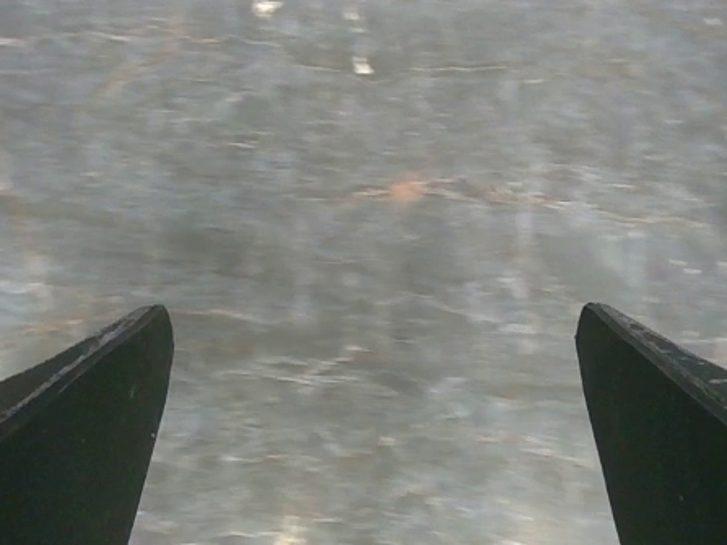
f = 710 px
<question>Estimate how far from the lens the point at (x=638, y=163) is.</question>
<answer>35.8 cm</answer>
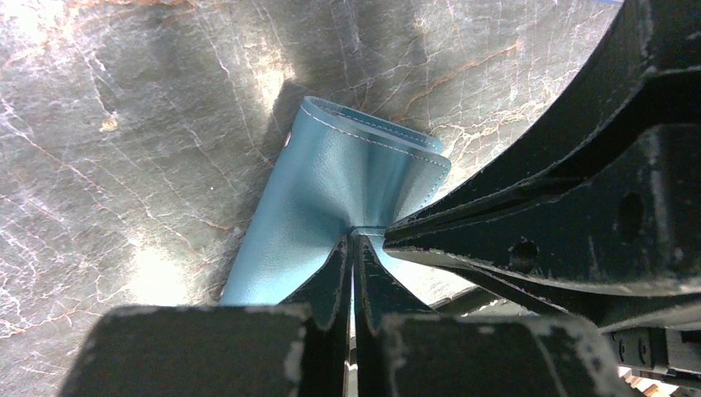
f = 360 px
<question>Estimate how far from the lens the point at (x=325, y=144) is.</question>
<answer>12.5 cm</answer>
